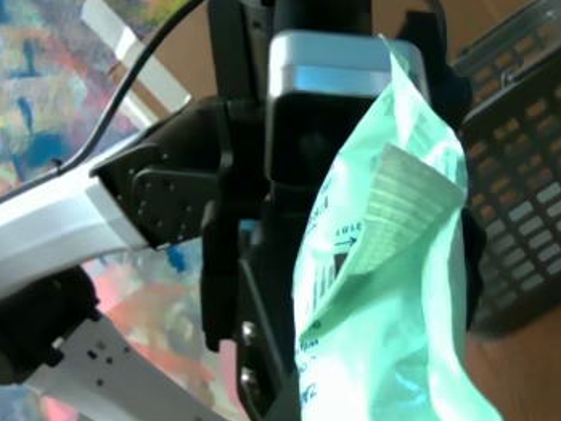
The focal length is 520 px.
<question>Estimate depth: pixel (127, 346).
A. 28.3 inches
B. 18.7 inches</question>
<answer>B.</answer>
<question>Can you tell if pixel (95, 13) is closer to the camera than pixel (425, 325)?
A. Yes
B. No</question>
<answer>B.</answer>
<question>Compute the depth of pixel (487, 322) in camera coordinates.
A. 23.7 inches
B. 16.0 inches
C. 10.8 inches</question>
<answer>A.</answer>
